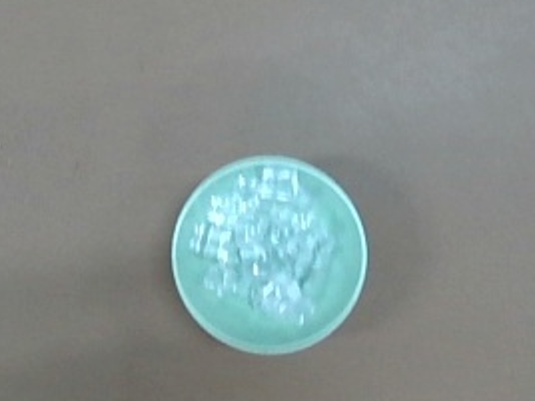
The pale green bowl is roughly 13.6 cm across.
